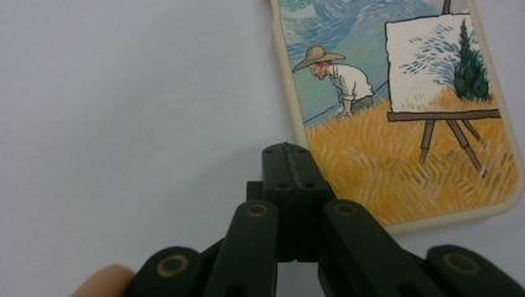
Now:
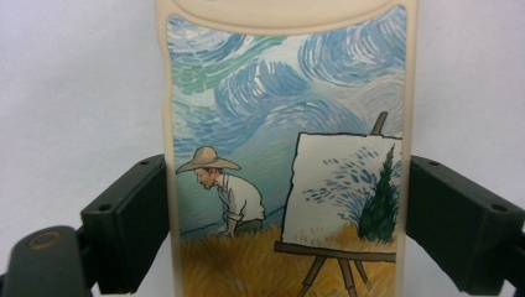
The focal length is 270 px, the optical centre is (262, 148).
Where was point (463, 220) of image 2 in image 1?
out of view
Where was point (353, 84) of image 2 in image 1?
out of view
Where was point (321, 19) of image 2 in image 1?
out of view
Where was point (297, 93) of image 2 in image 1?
out of view
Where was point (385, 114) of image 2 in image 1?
out of view
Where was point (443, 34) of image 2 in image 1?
out of view
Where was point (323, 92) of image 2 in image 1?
out of view
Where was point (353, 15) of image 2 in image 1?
out of view
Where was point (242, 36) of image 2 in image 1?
out of view
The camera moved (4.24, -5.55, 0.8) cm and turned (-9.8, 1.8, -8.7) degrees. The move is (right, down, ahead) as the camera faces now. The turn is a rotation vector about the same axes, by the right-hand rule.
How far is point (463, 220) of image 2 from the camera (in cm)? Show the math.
In image 1: out of view, so can't triangulate
Depth by eye ≈ 6.4 cm
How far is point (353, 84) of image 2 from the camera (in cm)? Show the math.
In image 1: out of view, so can't triangulate
Depth by eye ≈ 7.2 cm
